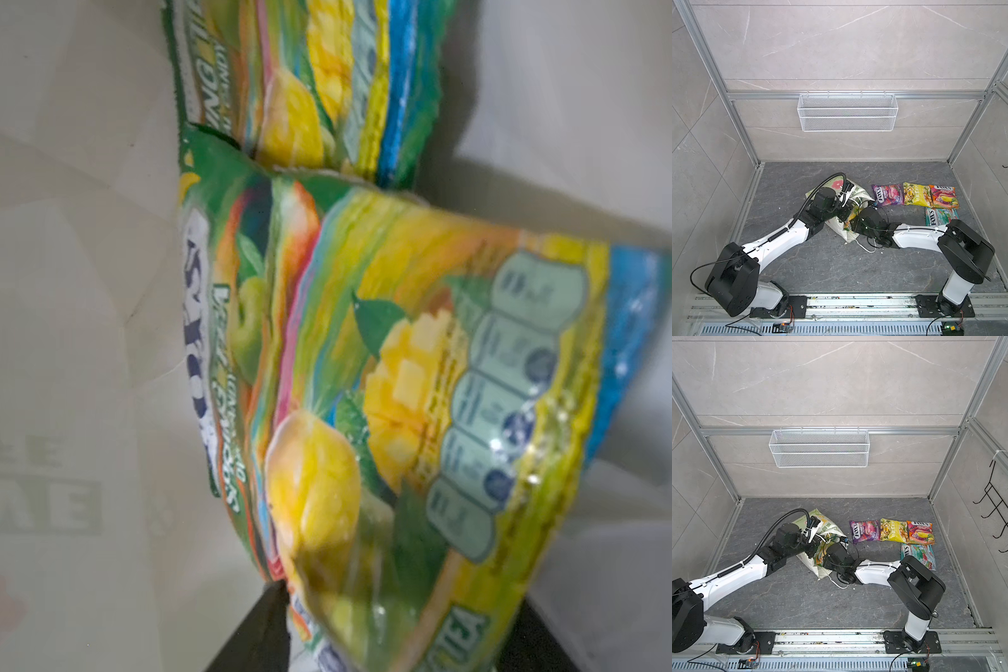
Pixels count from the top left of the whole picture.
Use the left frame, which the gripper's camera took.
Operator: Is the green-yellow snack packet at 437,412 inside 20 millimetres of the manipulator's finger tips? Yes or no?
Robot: No.
